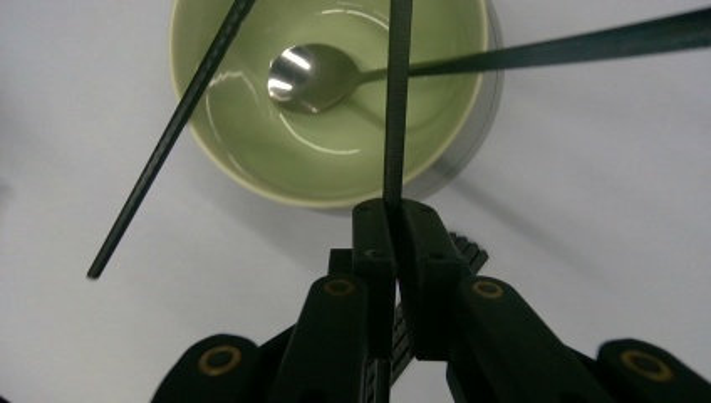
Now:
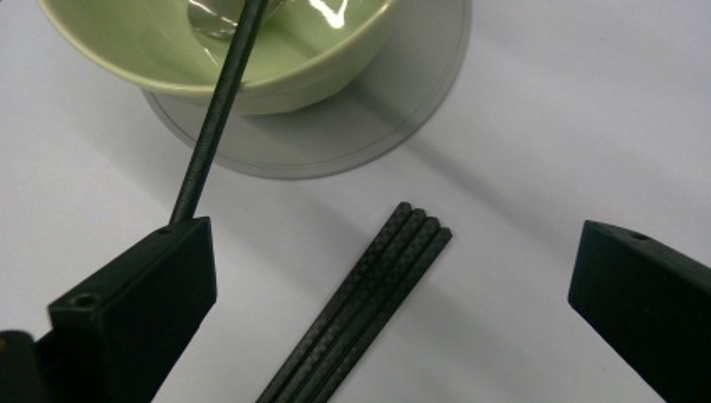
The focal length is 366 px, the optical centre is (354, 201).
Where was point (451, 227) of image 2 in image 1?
[488, 250]
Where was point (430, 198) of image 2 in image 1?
[471, 228]
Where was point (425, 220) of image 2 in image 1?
[467, 246]
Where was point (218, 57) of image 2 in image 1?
[299, 127]
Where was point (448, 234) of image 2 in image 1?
[485, 255]
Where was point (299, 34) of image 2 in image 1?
[363, 103]
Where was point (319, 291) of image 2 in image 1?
hidden
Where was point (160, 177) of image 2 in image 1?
[258, 218]
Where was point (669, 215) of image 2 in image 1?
[660, 234]
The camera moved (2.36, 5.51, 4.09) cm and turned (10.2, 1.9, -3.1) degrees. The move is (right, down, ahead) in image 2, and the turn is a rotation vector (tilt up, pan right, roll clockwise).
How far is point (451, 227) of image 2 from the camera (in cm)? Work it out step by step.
In image 1: (488, 250)
Lens distortion: small
Without the rotation = (488, 250) rotated by (-10.2, -1.9, 3.1) degrees = (475, 325)
Parallax in y = 325 - 227 = 98 px
Pixels from centre = 325 - 201 = 124 px
Depth = (focal length × move down - pixels from centre × move ahead) / parallax = (366 × 5.51 - 124 × 4.09) / 98 = (2016.66 - 507.16) / 98 = 1509.5 / 98 = 15.4 cm
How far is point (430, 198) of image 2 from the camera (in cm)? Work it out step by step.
In image 1: (471, 228)
Lens distortion: small
Without the rotation = (471, 228) rotated by (-10.2, -1.9, 3.1) degrees = (458, 301)
Parallax in y = 301 - 198 = 103 px
Pixels from centre = 301 - 201 = 100 px
Depth = (focal length × move down - pixels from centre × move ahead) / parallax = (366 × 5.51 - 100 × 4.09) / 103 = (2016.66 - 409) / 103 = 1607.66 / 103 = 15.6 cm
